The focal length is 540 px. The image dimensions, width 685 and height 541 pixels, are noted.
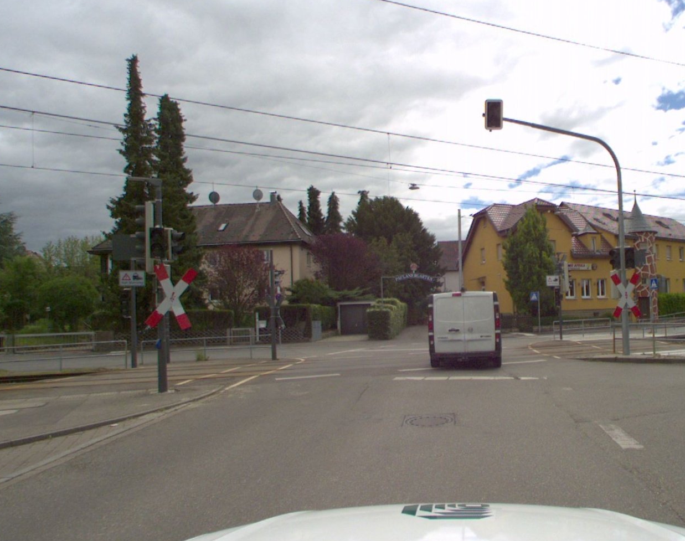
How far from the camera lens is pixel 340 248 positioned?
43.5 m

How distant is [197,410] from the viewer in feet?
30.3

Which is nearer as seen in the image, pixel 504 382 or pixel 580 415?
pixel 580 415

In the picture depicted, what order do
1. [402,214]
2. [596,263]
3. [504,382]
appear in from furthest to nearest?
[402,214]
[596,263]
[504,382]

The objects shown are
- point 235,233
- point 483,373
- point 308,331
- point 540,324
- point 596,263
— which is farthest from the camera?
point 235,233

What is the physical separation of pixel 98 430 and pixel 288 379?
489 centimetres

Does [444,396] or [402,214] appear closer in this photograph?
[444,396]

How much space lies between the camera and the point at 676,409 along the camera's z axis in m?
6.89

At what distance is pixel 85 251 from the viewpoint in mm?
56573

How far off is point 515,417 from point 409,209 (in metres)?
49.8

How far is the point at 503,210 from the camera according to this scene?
44852 millimetres

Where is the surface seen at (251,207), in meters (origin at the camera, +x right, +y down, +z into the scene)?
(-7.68, -5.44, 50.77)

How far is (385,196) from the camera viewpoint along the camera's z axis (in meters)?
56.7

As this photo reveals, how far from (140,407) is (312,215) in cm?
6318

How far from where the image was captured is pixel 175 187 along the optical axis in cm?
3246

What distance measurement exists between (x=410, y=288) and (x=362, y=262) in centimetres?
815

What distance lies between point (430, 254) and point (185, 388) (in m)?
43.3

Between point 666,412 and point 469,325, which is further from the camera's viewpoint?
point 469,325

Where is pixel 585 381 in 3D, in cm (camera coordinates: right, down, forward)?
(480, 216, 986)

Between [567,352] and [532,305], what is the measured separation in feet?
71.4

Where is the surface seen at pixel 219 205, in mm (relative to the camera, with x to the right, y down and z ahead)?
(-10564, -5693, 51834)

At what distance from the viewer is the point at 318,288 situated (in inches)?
1461

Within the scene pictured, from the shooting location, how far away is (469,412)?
7.44 meters
